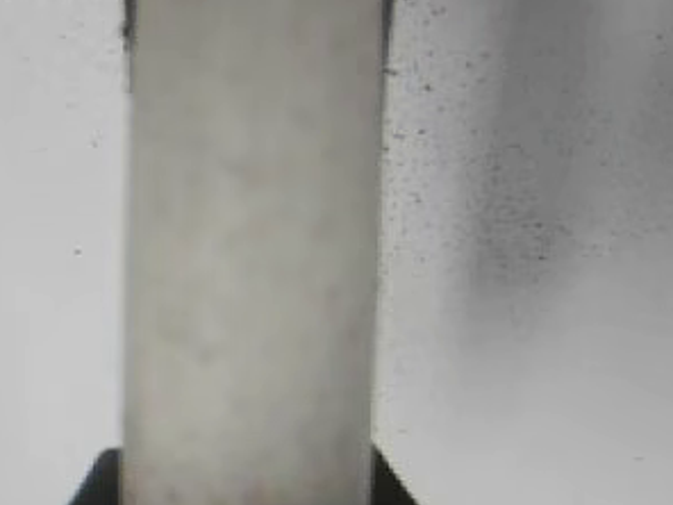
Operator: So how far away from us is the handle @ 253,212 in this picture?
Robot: It's roughly 80 mm from the lens.
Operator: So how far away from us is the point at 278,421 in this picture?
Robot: It's roughly 83 mm from the lens.
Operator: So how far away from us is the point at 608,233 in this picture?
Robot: It's roughly 223 mm from the lens.
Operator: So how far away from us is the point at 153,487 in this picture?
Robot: It's roughly 86 mm from the lens.
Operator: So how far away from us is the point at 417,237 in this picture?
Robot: It's roughly 226 mm from the lens.
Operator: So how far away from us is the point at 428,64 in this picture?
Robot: It's roughly 208 mm from the lens.
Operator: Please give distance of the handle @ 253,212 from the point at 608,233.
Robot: Somewhere around 155 mm.
